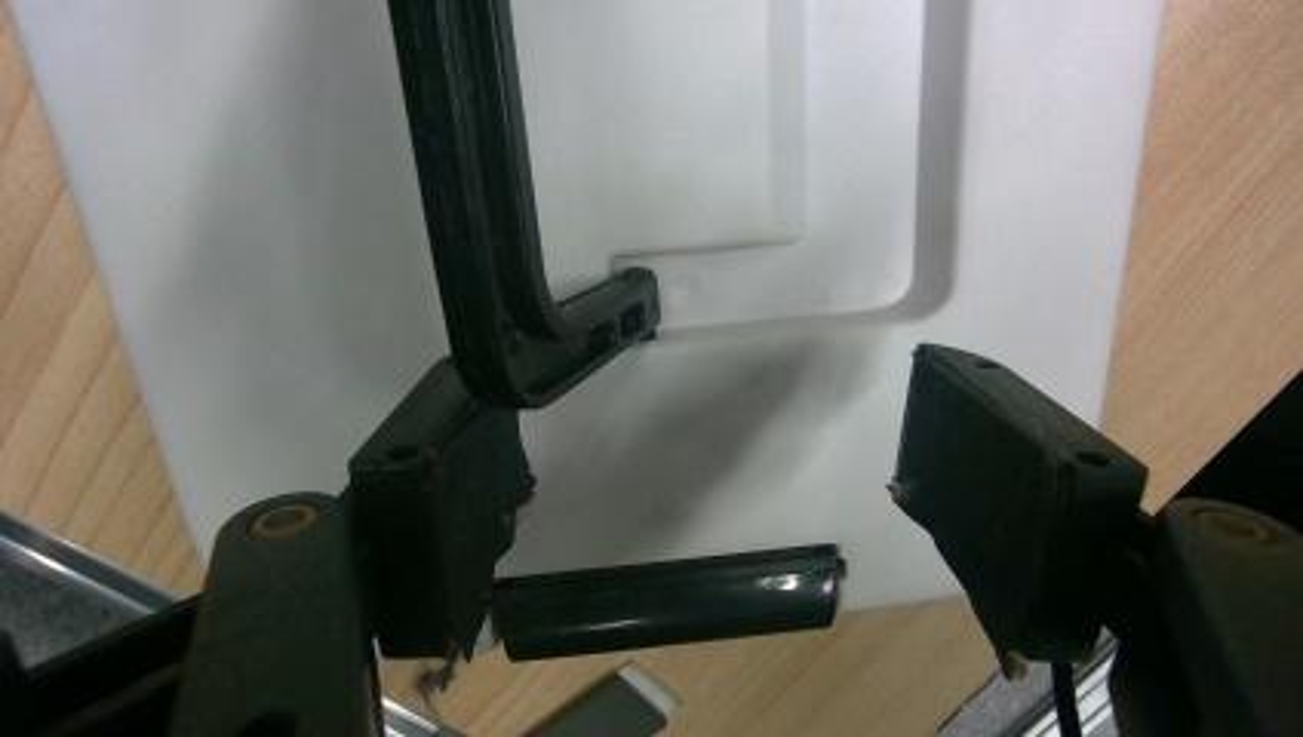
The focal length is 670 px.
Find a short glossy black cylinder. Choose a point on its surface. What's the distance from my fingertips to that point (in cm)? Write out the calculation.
Where the fingertips would meet: pixel (708, 413), depth ~ 11.4 cm
Short glossy black cylinder: pixel (668, 600), depth ~ 13.3 cm
Forward = object depth - fingertip depth = 13.3 - 11.4 = 1.9 cm
Right of the fingertips ~ -0.6 cm
Down from the fingertips ~ 3.9 cm
Distance = sqrt(forward**2 + right**2 + down**2) = sqrt(1.9**2 + (-0.6)**2 + 3.9**2) = 4.4 cm
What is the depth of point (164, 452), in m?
0.12
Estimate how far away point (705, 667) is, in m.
0.17
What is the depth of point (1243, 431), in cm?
16.3
